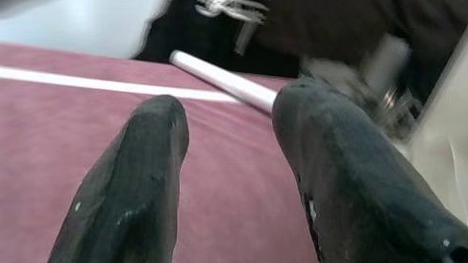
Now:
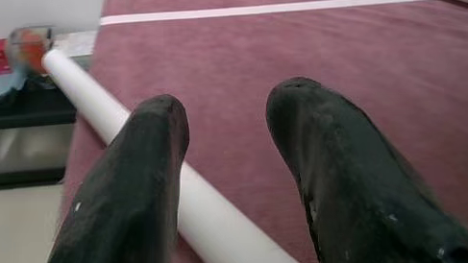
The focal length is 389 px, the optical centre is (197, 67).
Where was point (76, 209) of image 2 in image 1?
on the gripper
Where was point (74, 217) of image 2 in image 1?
on the gripper
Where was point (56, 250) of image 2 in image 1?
on the gripper
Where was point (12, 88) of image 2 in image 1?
out of view
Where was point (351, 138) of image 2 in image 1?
on the gripper
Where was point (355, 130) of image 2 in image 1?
on the gripper
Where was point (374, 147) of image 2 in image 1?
on the gripper
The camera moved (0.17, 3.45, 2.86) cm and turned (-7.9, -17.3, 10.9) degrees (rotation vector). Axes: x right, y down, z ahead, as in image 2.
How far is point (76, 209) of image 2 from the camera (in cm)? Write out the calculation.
In image 1: it moves with the camera, so can't triangulate
Estimated depth ≈ 6.1 cm
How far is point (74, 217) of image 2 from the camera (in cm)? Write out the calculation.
In image 1: it moves with the camera, so can't triangulate
Estimated depth ≈ 6.0 cm
